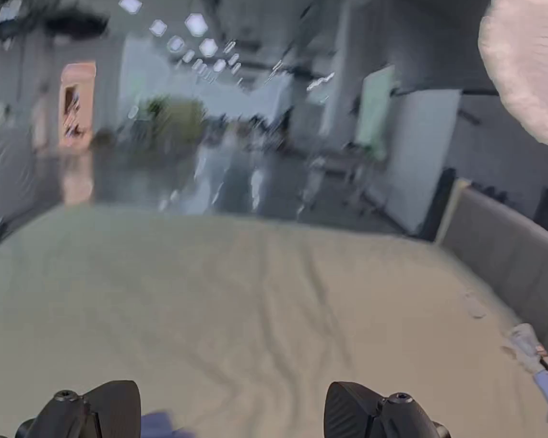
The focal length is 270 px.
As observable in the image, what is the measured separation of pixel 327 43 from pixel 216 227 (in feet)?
25.320

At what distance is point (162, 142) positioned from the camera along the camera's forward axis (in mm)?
5550

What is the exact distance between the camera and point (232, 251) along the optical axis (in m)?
0.880

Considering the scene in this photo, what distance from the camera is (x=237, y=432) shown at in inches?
12.83

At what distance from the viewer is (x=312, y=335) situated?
1.901ft

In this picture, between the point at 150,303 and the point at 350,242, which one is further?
the point at 350,242

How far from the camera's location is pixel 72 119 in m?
5.548

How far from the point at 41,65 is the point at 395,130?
8.163 metres

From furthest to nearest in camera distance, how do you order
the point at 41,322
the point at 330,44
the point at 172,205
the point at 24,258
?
the point at 330,44 > the point at 172,205 > the point at 24,258 > the point at 41,322

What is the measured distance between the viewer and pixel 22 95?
14.890 ft

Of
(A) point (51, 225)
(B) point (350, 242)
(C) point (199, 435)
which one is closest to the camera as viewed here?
(C) point (199, 435)

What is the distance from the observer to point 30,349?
0.340 metres

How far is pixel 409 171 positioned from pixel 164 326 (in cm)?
361.8

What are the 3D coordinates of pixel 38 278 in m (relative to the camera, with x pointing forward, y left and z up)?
(0.533, 0.626, -0.139)

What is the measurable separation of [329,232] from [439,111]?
262.8cm

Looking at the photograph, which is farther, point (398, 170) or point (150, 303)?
point (398, 170)

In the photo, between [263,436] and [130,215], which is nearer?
[263,436]

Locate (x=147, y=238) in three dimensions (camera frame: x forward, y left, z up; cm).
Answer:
(85.8, 42.7, -5.7)

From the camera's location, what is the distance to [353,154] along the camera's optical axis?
11.356 ft

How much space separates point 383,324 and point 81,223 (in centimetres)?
109.5

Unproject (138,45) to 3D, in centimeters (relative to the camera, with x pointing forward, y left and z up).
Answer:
(575.1, 327.4, 475.4)

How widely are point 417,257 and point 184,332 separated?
1.103 meters

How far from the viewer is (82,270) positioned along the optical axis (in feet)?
2.016
